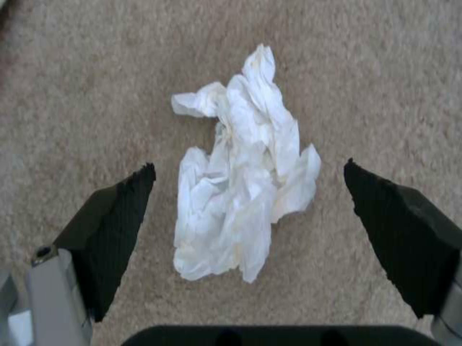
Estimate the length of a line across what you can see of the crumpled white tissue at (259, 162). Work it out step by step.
Physical size ≈ 7.4 cm
Opposite edges: (180, 164), (321, 162)
Size in the image = √((321 − 180)² + (164 − 162)²) = 141 px
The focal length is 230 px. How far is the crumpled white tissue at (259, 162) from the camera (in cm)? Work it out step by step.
Depth = focal length × physical size / size in the image = 230 × 7.4 / 141 = 12.1 cm
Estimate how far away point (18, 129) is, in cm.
14.3
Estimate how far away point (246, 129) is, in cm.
11.9
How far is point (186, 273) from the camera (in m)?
0.116
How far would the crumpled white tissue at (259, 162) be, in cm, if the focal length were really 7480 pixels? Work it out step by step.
Depth = focal length × physical size / size in the image = 7480 × 7.4 / 141 = 392.6 cm
